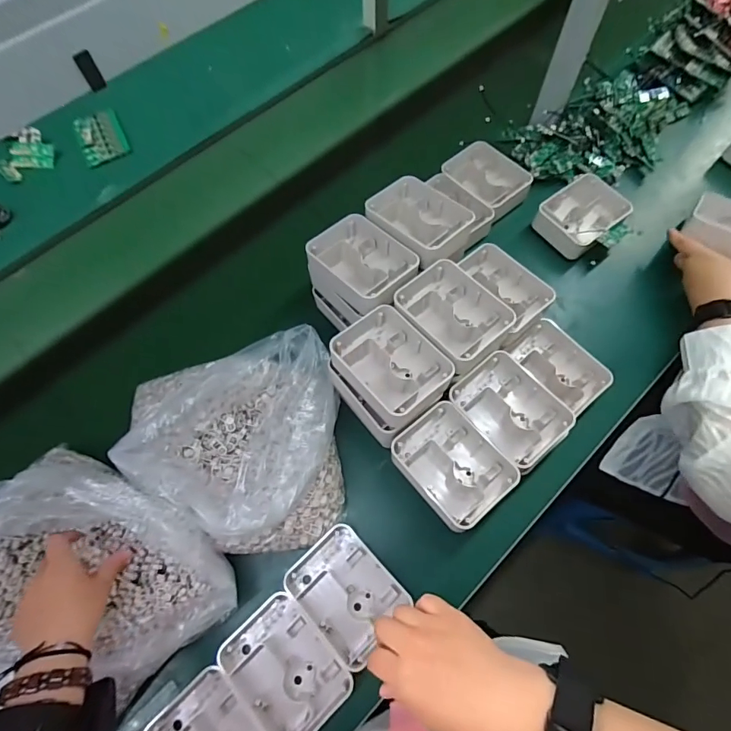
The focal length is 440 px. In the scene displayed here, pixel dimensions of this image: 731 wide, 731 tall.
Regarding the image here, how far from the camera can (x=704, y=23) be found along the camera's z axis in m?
0.798

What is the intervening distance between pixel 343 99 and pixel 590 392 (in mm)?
797

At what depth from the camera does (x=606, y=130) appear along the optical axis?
0.736m

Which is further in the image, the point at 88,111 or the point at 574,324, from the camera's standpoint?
the point at 88,111

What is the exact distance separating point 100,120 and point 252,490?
81.3 cm

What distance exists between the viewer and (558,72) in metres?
0.706

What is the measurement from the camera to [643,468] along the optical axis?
727 mm

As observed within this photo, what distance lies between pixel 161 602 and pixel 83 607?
8.3cm

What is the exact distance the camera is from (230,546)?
0.500 metres

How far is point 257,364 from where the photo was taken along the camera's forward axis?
56.0 cm

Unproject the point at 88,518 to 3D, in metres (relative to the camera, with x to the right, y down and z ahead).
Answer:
(-0.308, 0.170, 0.485)

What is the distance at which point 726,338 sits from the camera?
529mm

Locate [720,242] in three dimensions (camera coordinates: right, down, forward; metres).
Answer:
(0.514, -0.178, 0.630)

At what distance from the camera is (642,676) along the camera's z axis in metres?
1.035

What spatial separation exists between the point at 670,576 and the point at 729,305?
80.9cm

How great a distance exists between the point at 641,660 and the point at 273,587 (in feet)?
3.363

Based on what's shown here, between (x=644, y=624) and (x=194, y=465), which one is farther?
(x=644, y=624)

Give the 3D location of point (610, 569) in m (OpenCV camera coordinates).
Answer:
(0.631, 0.526, 1.122)

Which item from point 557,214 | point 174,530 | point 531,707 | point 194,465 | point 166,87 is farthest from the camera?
point 166,87

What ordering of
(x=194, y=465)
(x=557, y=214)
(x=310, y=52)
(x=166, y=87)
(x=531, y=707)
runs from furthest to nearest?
(x=310, y=52), (x=166, y=87), (x=557, y=214), (x=194, y=465), (x=531, y=707)

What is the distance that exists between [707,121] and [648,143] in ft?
0.514

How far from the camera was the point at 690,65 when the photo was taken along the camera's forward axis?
0.780 m
